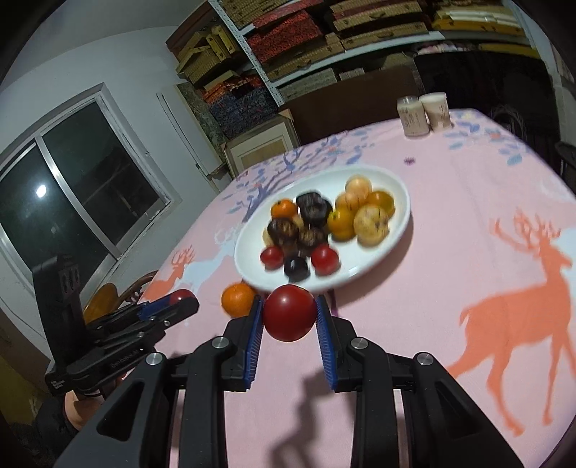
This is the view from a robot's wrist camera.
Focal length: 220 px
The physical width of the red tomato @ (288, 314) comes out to twenty-eight millimetres.
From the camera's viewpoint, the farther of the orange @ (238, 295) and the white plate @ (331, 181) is the white plate.
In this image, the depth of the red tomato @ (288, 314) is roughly one hundred nine millimetres.
